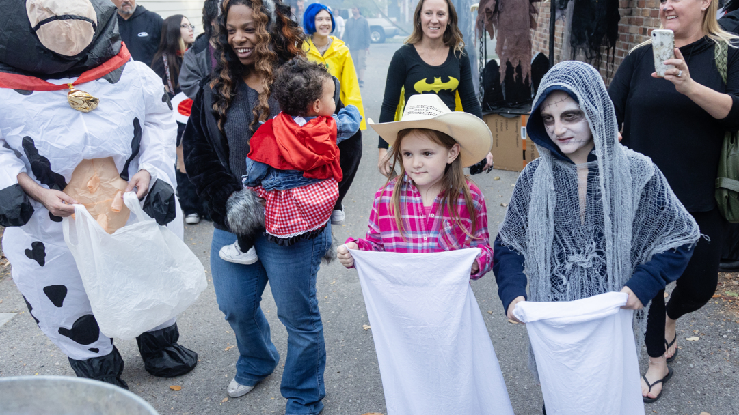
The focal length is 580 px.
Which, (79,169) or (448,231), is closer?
(448,231)

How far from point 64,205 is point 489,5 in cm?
578

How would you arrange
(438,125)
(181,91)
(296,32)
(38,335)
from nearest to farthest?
1. (438,125)
2. (296,32)
3. (38,335)
4. (181,91)

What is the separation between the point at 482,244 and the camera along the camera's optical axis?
2.25 meters

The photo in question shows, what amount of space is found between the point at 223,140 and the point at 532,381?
6.92 feet

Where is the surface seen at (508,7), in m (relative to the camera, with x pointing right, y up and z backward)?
(1.67, 2.40, -6.98)

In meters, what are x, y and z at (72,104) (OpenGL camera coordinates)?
(-1.38, 0.48, -2.71)

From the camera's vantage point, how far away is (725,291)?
13.7ft

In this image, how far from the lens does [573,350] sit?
1.84 metres

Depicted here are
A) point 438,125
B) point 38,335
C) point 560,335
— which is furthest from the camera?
point 38,335

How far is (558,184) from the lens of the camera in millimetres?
2032

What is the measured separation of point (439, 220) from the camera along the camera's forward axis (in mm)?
2260

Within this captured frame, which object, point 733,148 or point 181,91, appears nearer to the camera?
point 733,148

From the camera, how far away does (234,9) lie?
249 centimetres

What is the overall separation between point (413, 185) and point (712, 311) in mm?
2774

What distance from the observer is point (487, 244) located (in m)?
2.26

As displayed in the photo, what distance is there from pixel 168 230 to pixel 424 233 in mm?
1423

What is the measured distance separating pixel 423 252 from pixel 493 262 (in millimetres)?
271

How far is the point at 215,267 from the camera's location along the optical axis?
2824 mm

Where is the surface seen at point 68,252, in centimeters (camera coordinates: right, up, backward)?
(-148, -22, -285)

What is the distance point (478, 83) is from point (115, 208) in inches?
305

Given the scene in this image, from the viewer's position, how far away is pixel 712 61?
258 centimetres

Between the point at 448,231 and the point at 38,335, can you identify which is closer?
the point at 448,231
